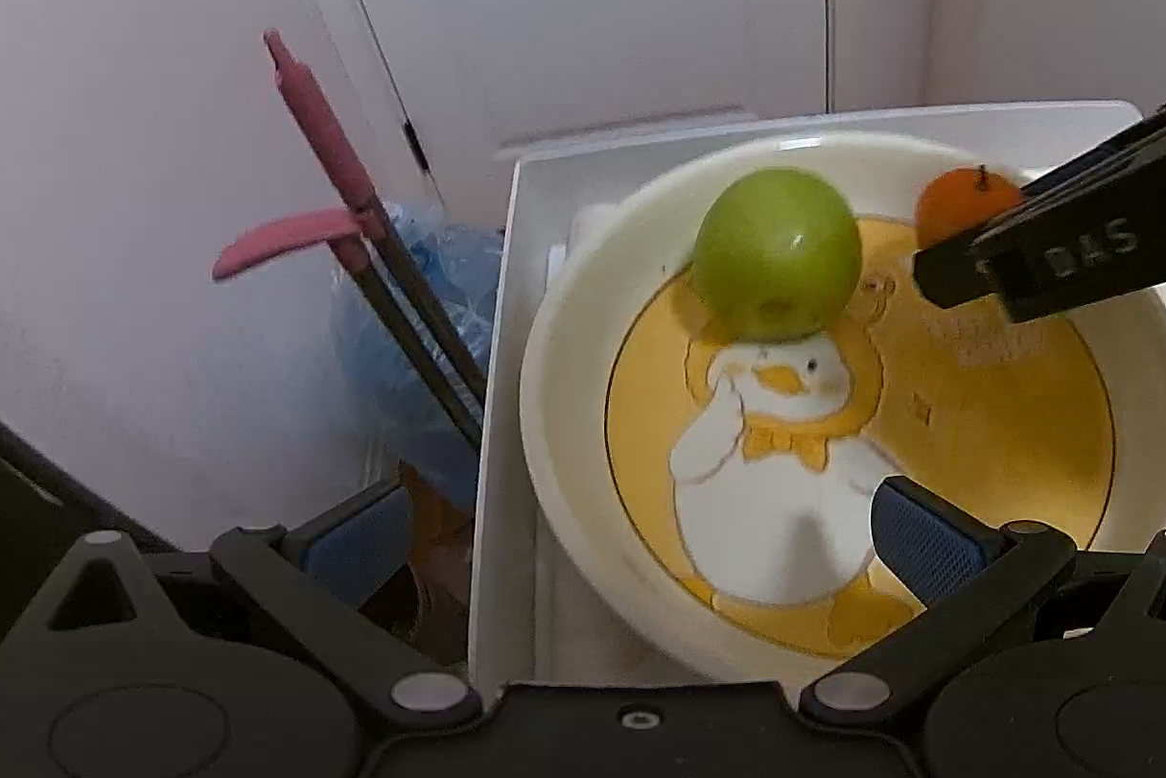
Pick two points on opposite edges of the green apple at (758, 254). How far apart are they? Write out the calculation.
True span ≈ 5.3 cm
Opposite edges: (690, 254), (862, 254)
Span in pixels = 862 − 690 = 172 px
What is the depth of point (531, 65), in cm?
116.2
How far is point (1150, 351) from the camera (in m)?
0.184
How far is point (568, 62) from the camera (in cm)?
116.2
